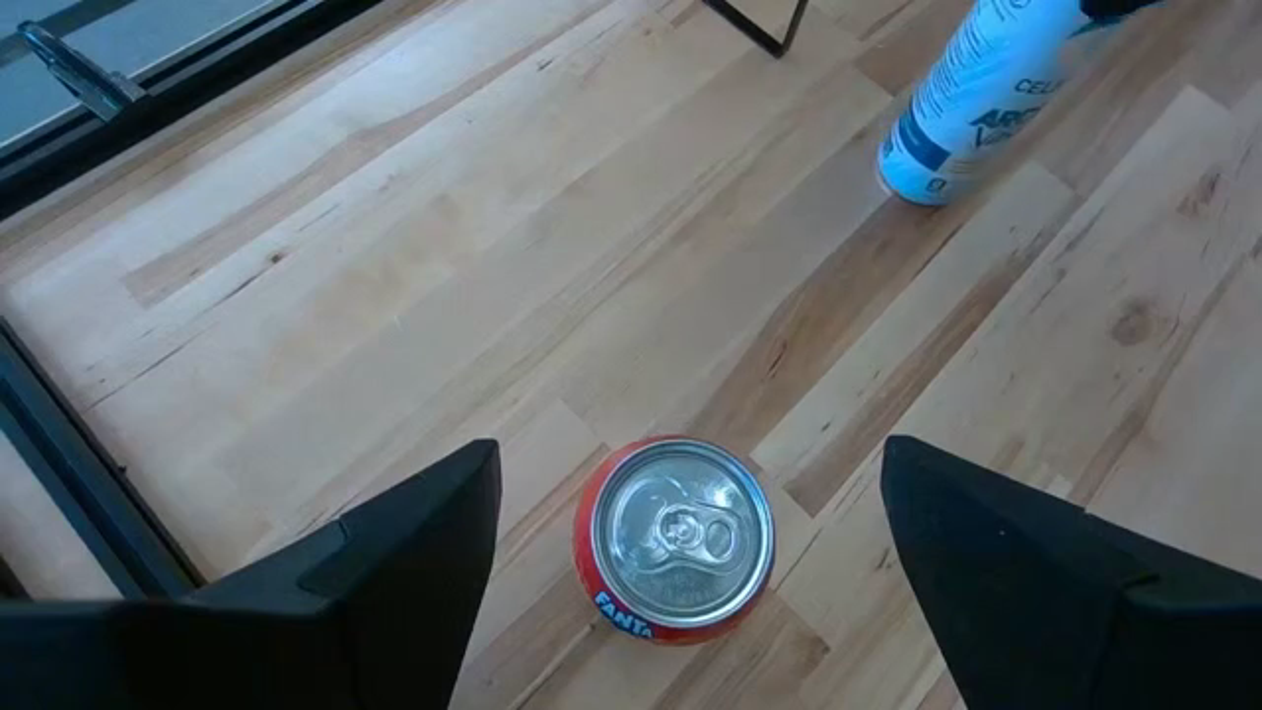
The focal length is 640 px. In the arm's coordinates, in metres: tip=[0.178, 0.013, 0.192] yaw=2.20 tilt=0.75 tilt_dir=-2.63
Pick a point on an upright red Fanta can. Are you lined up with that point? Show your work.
Upright red Fanta can: at (673, 537)
Spot straight below the gripper: (641, 536)
Error right in the picture ≈ 0.009 m
Error up in the picture ≈ -0.001 m
Picture right, in the arm's axes = (cos(yaw), sin(yaw)) = (cos(2.20), sin(2.20)) = (-0.589, 0.808)
Picture up, in the arm's axes = (-sin(yaw), cos(yaw)) = (-0.808, -0.589)
Move = error right × picture right + error up × picture up = 0.009 × (-0.589, 0.808) + (-0.001) × (-0.808, -0.589) = (-0.004, 0.008) m
Target = tip + move = (0.178, 0.013) + (-0.004, 0.008) = (0.174, 0.021) m
Distance to move = √((-0.004)² + 0.008²) = 0.009 m
Lined up (within 0.02 m)? 0.009 < 0.02, so yes
